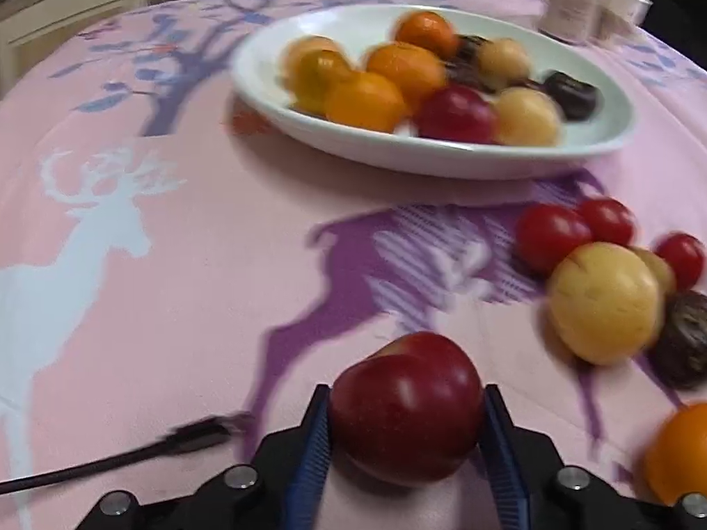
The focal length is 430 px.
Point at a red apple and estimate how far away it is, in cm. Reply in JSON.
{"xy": [408, 408], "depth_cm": 9.5}
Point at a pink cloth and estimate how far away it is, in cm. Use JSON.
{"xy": [133, 363], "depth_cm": 12.8}
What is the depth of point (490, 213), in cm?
19.5
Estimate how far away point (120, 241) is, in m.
0.160
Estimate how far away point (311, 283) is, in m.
0.160
